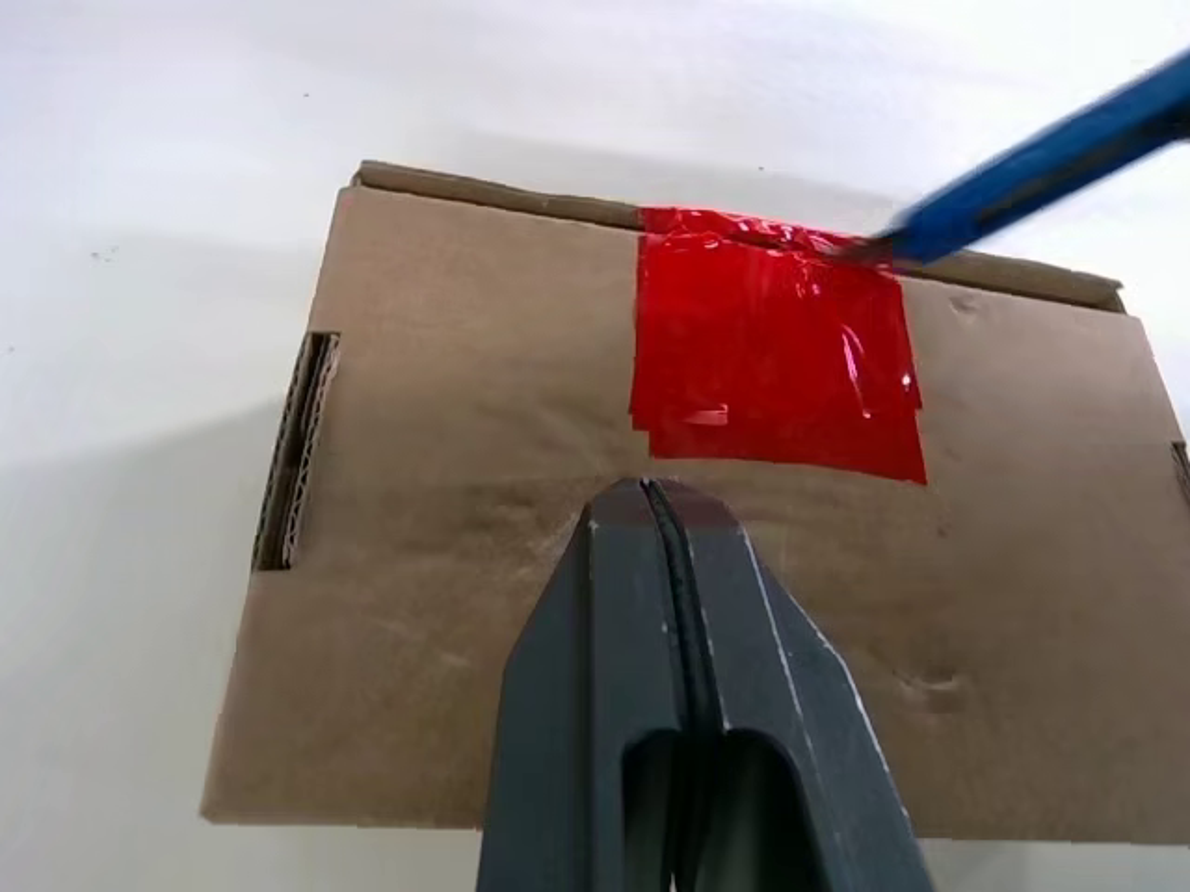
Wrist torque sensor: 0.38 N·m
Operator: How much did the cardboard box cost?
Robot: Can't tell from the photo
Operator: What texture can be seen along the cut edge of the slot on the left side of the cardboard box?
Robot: Wavy corrugated ridges
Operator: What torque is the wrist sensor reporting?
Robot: The wrist sensor is reporting a torque of 0.38 N·m.
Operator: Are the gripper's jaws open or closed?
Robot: The gripper is closed.
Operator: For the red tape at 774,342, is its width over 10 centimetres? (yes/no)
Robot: no
